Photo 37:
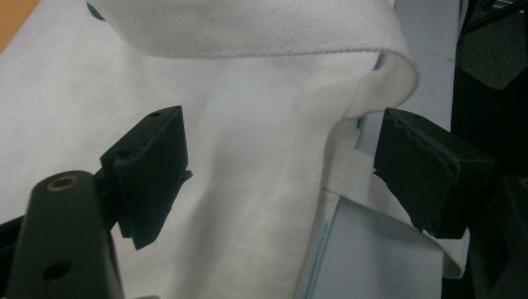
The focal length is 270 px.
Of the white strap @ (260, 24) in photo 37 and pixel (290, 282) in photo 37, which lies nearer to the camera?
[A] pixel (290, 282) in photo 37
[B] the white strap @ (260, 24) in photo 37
[B]
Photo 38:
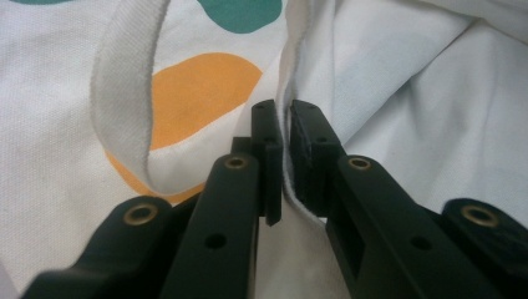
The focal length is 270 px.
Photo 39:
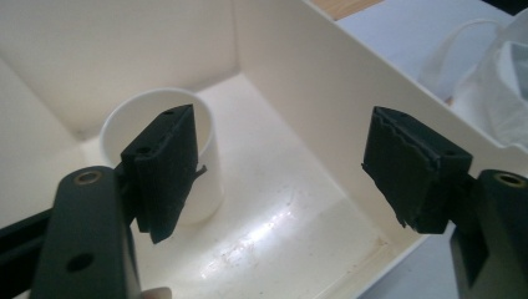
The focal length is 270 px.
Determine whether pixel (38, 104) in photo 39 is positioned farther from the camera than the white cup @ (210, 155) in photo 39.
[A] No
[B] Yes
[B]
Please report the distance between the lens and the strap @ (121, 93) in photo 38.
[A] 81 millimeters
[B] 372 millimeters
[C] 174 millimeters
[A]
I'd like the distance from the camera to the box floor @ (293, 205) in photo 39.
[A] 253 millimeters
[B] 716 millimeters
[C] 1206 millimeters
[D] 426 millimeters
[A]
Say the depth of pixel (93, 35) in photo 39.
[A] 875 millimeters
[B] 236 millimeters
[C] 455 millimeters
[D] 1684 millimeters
[B]
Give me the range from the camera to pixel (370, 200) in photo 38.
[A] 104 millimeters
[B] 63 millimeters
[B]
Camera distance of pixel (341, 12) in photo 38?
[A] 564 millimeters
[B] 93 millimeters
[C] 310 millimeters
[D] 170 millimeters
[D]
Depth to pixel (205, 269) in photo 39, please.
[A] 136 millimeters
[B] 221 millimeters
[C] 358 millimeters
[B]
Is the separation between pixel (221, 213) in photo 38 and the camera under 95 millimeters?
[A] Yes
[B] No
[A]
